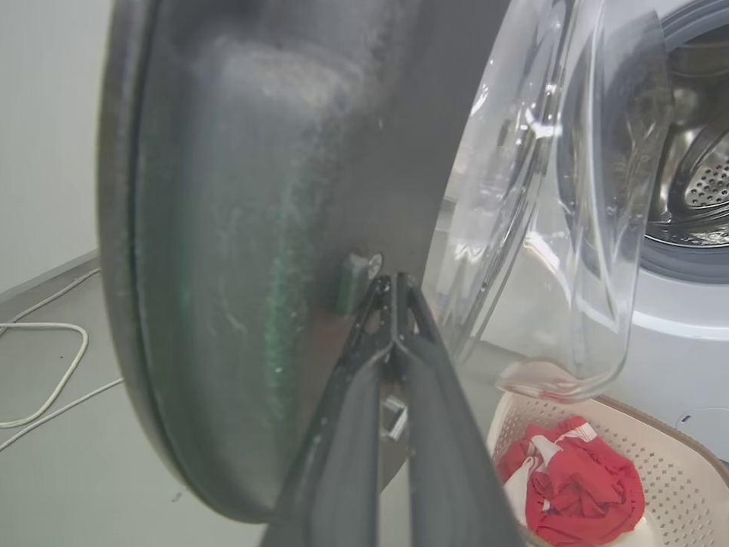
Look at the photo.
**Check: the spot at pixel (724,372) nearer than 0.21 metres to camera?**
No

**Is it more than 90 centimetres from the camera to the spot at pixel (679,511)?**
No

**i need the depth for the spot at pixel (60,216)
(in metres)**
0.750

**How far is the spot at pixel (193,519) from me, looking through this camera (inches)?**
20.7

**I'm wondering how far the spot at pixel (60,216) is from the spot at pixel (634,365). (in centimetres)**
105.7

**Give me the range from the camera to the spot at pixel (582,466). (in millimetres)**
459

